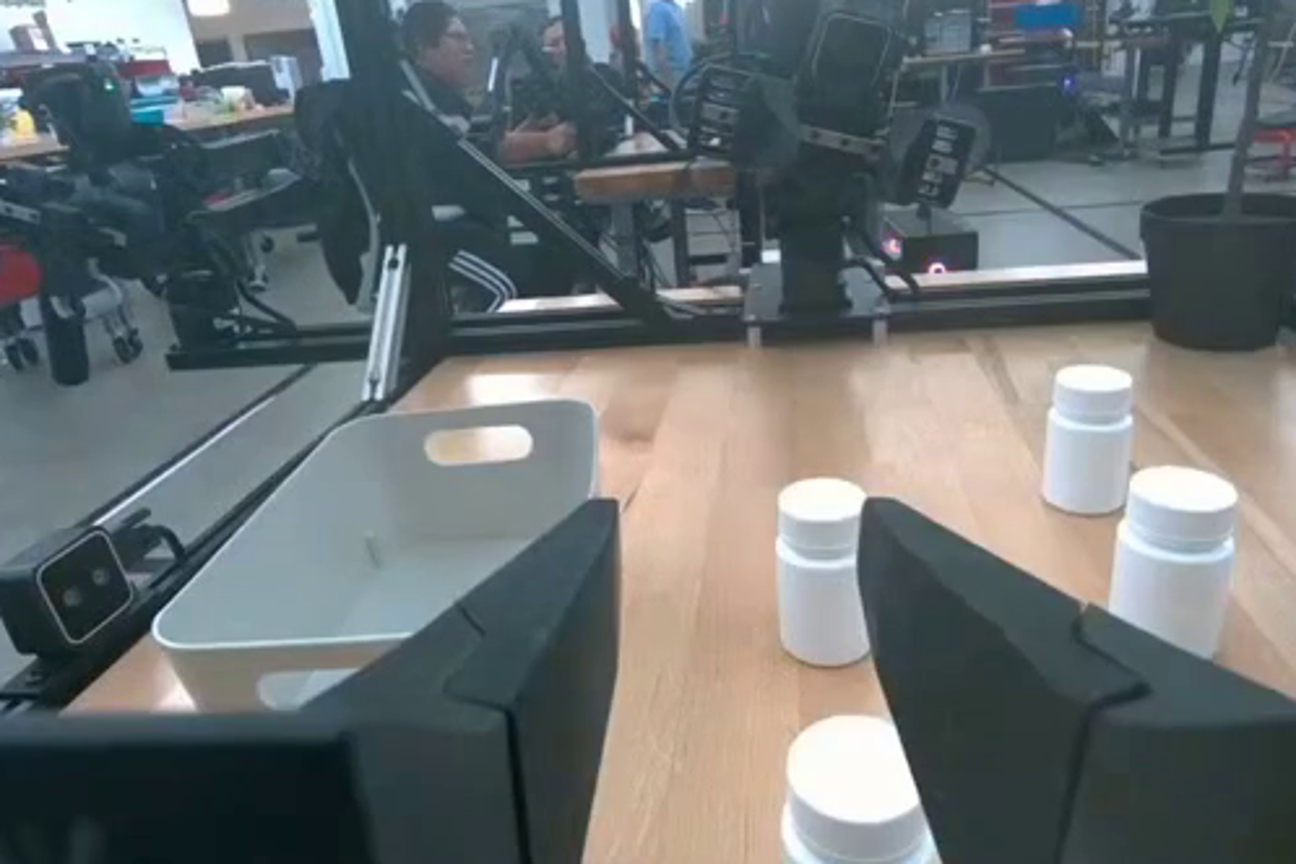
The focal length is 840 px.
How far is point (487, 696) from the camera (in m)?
0.061
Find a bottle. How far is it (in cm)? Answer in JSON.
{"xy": [1091, 417], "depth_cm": 42.9}
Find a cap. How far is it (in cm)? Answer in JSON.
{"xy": [818, 503], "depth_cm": 34.2}
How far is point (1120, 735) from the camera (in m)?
0.053
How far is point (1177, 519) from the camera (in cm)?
31.1
